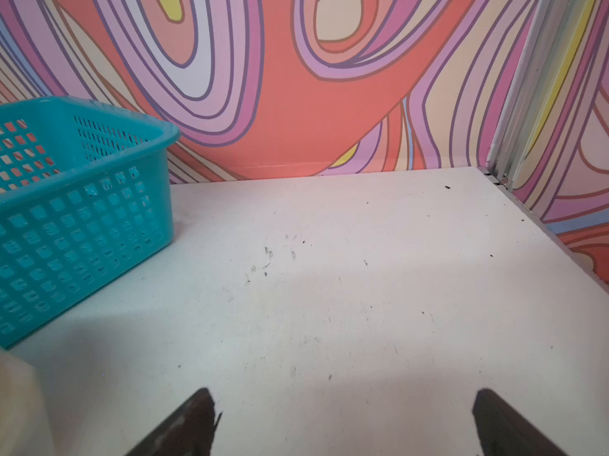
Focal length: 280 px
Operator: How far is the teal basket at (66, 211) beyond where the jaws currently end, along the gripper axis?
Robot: 13.4cm forward.
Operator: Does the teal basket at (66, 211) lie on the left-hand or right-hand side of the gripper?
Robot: Left, as far as I can tell.
